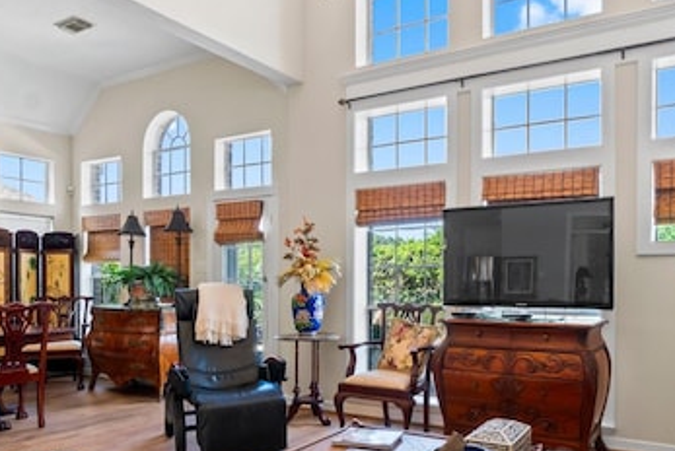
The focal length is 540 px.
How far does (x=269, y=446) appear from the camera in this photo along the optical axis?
3.56 metres

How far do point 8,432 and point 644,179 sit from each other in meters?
5.06

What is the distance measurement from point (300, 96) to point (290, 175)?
736mm

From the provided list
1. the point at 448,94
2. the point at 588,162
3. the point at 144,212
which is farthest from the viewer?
the point at 144,212

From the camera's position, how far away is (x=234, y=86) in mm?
6049

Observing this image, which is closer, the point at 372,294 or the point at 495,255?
the point at 495,255

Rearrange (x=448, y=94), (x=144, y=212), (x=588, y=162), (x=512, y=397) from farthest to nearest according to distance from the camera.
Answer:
(x=144, y=212)
(x=448, y=94)
(x=588, y=162)
(x=512, y=397)

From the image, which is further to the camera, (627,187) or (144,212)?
(144,212)

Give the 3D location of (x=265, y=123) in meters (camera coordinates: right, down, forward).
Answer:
(-0.64, -0.97, 5.72)

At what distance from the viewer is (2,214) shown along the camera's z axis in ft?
23.6

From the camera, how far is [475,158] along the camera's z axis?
416cm

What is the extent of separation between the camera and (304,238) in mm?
4789

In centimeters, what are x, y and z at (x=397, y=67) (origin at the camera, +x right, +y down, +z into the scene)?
(55, -130, 470)

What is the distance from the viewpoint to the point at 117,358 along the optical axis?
5.89 meters

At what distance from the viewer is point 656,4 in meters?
3.47

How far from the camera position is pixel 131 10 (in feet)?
13.8

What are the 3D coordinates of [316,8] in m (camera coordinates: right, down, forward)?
(-0.12, -1.93, 5.33)

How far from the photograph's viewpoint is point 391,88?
15.5 ft

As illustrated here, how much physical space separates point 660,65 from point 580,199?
1.11 meters

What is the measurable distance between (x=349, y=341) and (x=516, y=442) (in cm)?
290

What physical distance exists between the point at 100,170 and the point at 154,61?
1.68m

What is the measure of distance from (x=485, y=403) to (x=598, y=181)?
1.74 metres

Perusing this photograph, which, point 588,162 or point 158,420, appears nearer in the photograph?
point 588,162
